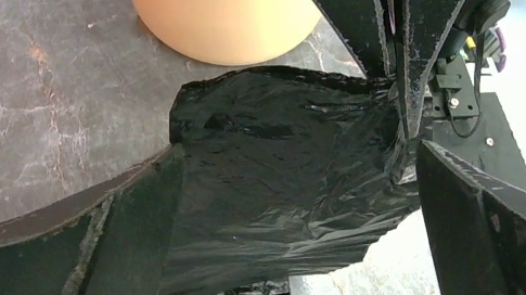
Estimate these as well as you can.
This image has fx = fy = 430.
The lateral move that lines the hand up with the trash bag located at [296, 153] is 0.001 m to the left.
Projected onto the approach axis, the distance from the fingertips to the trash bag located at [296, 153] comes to 0.006 m.
